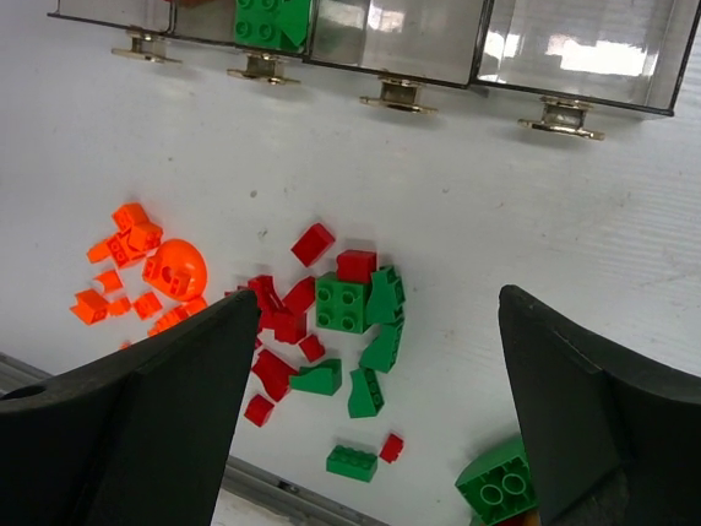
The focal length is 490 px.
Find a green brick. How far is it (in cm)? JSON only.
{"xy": [352, 464], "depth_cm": 32.0}
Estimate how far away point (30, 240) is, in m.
0.40
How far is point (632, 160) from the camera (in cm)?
24.5
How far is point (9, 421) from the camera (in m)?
0.05
